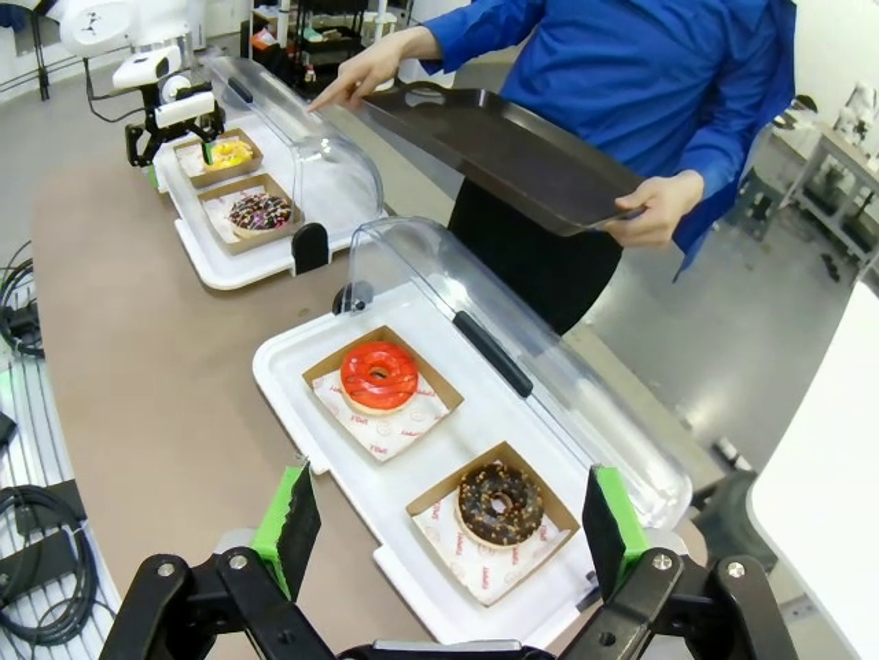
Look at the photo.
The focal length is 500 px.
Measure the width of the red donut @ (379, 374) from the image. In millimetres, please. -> 87 mm
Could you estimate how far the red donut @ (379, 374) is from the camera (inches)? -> 22.4 in
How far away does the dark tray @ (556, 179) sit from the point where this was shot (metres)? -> 0.606 m
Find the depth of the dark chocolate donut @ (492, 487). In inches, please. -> 19.9 in
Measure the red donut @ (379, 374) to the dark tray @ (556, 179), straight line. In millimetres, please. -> 331 mm
